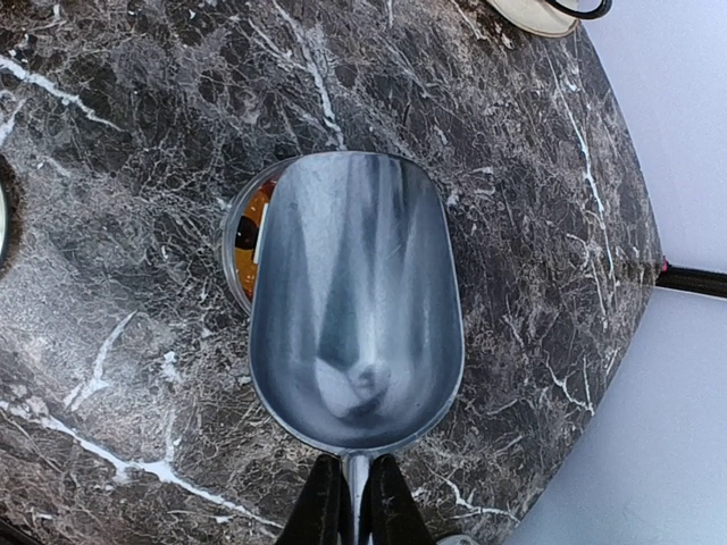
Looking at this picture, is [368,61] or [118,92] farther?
[368,61]

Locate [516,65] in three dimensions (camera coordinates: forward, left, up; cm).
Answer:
(29.2, -14.6, 18.5)

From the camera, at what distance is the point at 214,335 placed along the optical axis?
0.206 m

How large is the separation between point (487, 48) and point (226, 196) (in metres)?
0.244

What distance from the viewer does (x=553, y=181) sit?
12.93 inches

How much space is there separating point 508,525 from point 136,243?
1.592 feet

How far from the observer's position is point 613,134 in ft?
1.262

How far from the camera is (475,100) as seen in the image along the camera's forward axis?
0.273m

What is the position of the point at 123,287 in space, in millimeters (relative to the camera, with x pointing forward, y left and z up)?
(180, 120, -8)

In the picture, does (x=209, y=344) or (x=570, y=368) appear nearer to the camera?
(x=209, y=344)

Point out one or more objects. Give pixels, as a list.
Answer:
- scoop [358, 295]
- jar [242, 235]

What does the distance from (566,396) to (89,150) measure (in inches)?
19.29

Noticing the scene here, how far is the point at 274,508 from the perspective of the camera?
0.770 ft

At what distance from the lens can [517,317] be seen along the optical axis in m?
0.322

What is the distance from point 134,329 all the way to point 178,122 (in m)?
0.113

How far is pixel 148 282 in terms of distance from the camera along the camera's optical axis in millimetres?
186

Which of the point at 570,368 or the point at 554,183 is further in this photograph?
the point at 570,368

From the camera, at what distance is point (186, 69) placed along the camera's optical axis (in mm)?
180
